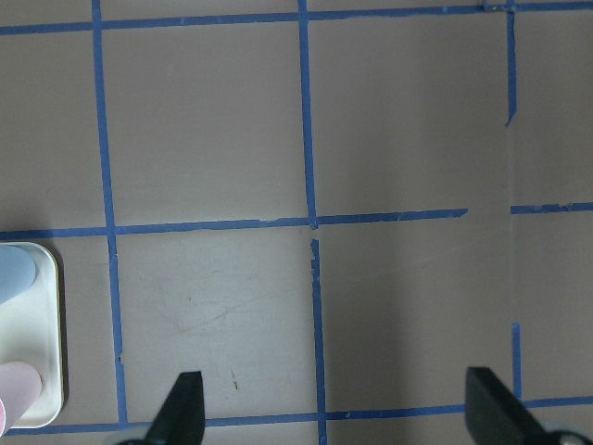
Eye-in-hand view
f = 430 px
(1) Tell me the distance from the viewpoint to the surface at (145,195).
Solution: Its depth is about 20.0 inches.
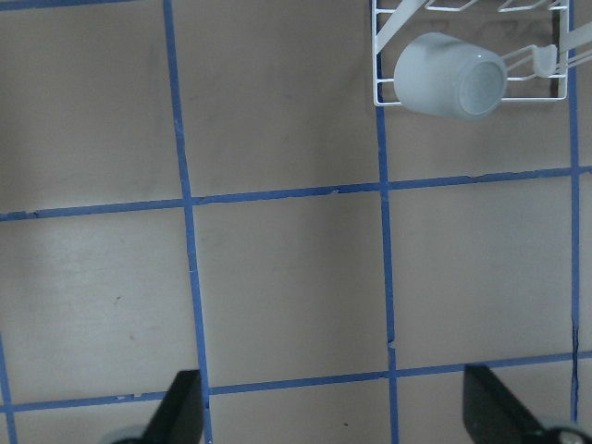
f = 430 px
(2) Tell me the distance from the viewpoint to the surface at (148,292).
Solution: Its depth is about 20.7 inches.
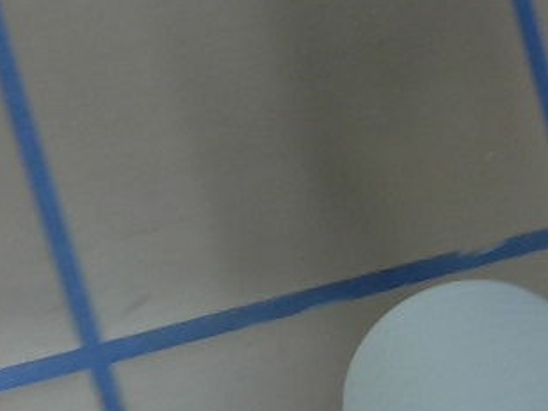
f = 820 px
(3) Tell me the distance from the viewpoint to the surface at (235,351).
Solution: Its depth is about 14.8 inches.
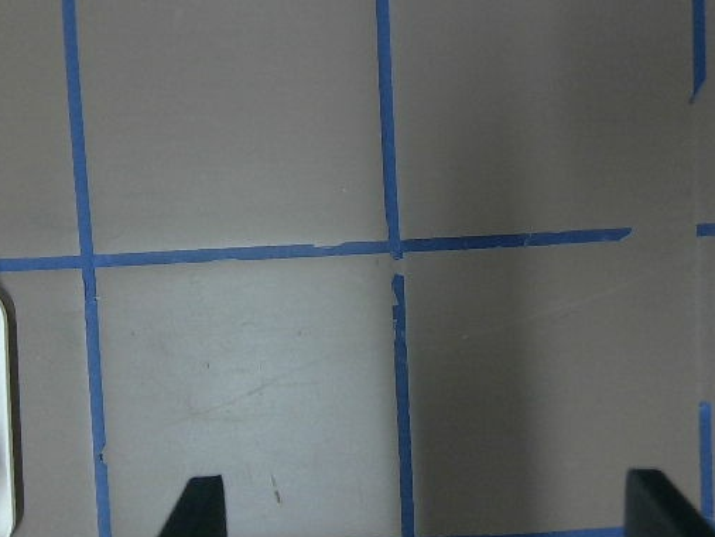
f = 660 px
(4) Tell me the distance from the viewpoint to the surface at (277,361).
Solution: Its depth is about 20.5 inches.
